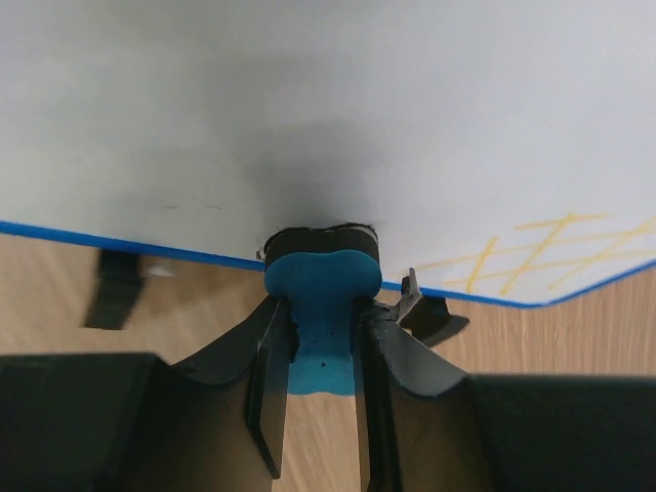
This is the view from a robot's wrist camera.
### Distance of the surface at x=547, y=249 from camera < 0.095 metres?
No

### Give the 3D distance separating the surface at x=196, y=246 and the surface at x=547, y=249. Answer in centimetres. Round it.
13

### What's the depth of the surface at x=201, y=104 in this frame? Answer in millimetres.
86

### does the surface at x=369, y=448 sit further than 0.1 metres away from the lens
No

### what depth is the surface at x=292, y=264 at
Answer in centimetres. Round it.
12

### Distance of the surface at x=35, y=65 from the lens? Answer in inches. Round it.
3

